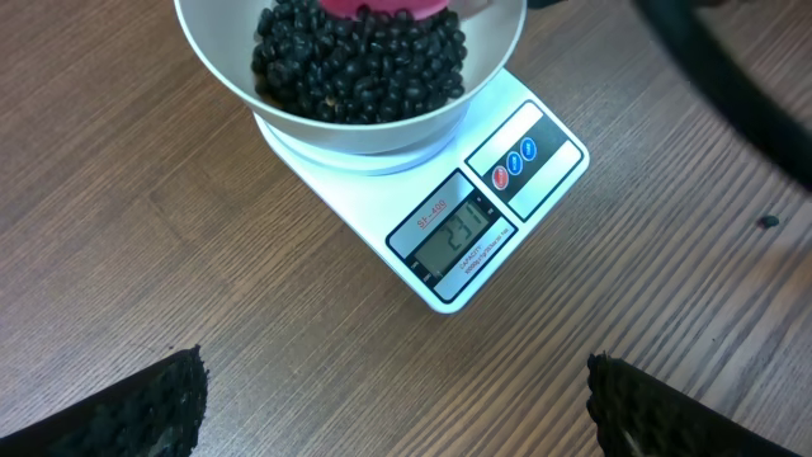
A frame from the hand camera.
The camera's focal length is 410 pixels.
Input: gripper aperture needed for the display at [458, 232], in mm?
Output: 20mm
